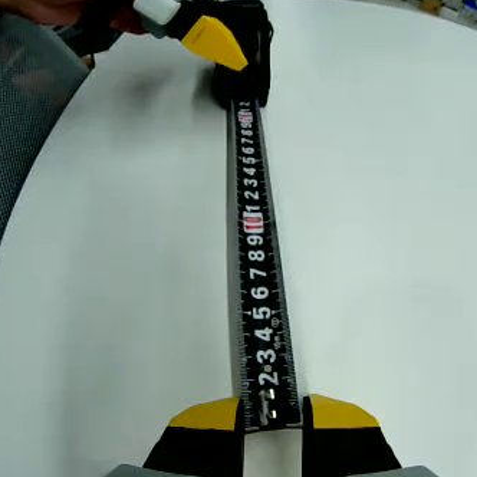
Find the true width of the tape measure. 0.9 inches
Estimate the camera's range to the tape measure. 4.6 inches
